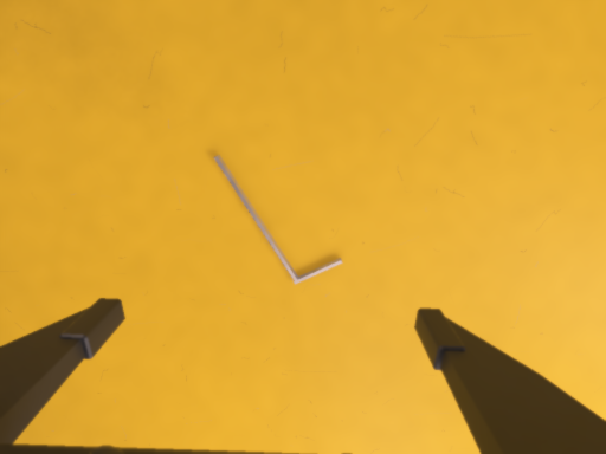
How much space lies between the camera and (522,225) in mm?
161

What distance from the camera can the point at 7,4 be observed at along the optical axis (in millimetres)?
132

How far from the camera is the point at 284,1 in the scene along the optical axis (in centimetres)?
12.8

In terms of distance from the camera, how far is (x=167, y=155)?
0.154 m

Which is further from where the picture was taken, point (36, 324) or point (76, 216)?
point (36, 324)

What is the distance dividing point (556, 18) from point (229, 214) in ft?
0.545

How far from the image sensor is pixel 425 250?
16.9 cm

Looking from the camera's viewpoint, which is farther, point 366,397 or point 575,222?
point 366,397

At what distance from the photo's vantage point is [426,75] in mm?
136

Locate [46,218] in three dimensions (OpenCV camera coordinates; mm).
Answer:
(-140, -5, 170)

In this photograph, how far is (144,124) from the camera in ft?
0.489

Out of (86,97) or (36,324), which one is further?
(36,324)

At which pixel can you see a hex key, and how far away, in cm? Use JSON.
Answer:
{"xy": [265, 229], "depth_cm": 16.5}

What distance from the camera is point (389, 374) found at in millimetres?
204

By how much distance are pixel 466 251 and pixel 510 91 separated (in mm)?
79

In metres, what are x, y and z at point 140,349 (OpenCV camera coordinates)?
(-0.107, 0.080, 0.205)

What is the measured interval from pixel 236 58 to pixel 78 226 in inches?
4.89

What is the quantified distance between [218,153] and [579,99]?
0.540 ft
